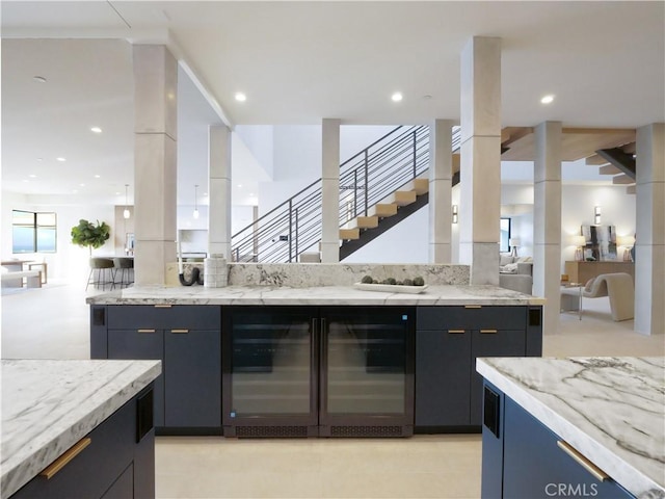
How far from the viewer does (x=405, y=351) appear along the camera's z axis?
2420 millimetres

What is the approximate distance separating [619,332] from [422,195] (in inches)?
140

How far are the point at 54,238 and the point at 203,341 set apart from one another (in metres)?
14.7

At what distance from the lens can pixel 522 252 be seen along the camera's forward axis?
1130 centimetres

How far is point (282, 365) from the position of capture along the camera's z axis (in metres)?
2.42

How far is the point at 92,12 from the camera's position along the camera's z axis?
9.09 feet

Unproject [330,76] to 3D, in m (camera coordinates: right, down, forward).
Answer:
(-0.02, -1.84, 3.92)

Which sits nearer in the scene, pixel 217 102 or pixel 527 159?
pixel 217 102

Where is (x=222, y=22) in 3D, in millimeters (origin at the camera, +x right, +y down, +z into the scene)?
(-869, -1799, 2926)

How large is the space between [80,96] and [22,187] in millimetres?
9878

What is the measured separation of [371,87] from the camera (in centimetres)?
421

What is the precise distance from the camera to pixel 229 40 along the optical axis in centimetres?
318

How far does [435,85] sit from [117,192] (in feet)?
38.6

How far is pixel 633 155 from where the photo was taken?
6.66m

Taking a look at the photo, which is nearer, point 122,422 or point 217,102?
point 122,422

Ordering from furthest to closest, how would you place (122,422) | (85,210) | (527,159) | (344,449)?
(85,210), (527,159), (344,449), (122,422)

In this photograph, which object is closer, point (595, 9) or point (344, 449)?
point (344, 449)

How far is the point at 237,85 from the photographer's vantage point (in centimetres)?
416

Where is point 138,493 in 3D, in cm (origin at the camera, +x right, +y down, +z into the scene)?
(-52, 65, 99)

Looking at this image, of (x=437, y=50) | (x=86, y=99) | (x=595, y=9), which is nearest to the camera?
(x=595, y=9)

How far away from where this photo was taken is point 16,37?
3053 mm

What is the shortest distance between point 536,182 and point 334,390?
479cm

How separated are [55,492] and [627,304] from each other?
7.92 metres
